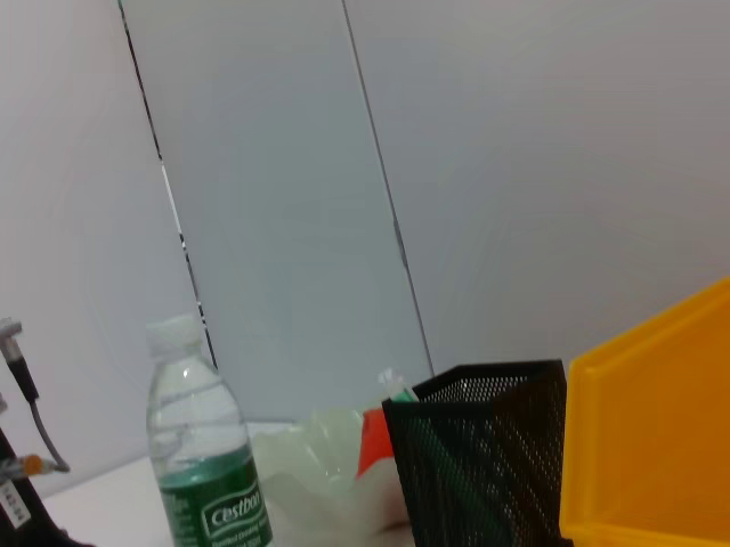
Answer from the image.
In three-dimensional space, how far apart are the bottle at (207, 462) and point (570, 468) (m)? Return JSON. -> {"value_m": 0.217}
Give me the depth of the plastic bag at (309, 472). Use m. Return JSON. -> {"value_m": 0.578}
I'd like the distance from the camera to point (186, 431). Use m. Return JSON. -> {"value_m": 0.410}
